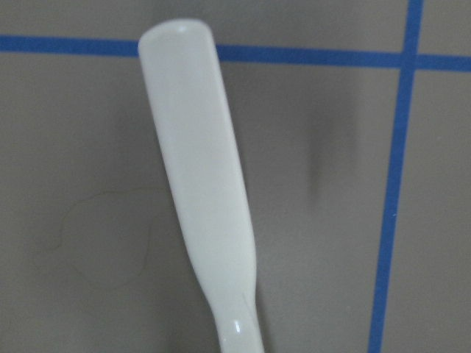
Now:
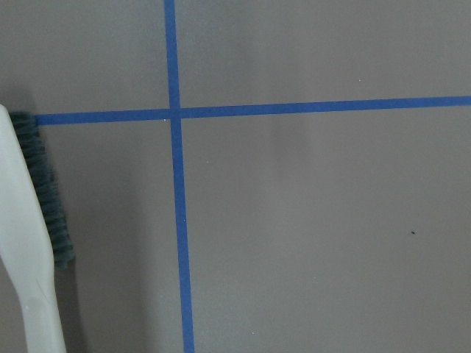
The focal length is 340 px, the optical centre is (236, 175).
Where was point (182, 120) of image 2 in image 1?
[417, 72]
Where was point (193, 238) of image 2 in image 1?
[401, 238]
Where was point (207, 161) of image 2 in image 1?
[439, 136]
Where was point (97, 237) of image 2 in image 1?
[278, 223]
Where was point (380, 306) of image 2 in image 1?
out of view
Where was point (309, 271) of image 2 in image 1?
out of view
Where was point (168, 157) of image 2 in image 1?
[387, 125]
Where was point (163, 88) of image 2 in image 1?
[397, 21]
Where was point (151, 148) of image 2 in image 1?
[366, 110]
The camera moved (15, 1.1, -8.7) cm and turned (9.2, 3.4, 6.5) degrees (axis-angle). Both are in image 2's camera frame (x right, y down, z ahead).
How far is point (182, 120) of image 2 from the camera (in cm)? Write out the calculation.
Same point in image 1: (417, 72)
Lens distortion: small
With the camera's turn undone = (417, 72) rotated by (-9.2, -3.4, -6.5) degrees = (377, 114)
Parallax in x = 377 - 182 = 195 px
Pixels from centre = 377 - 236 = 141 px
Depth = (focal length × move right - pixels from centre × move ahead) / parallax = (340 × 15 - 141 × (-8.7)) / 195 = (5100 - (-1226.7)) / 195 = 6326.7 / 195 = 32.4 cm
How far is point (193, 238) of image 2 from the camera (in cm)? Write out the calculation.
Same point in image 1: (401, 238)
Lens distortion: small
With the camera's turn undone = (401, 238) rotated by (-9.2, -3.4, -6.5) degrees = (392, 275)
Parallax in x = 392 - 193 = 199 px
Pixels from centre = 392 - 236 = 156 px
Depth = (focal length × move right - pixels from centre × move ahead) / parallax = (340 × 15 - 156 × (-8.7)) / 199 = (5100 - (-1357.2)) / 199 = 6457.2 / 199 = 32.4 cm
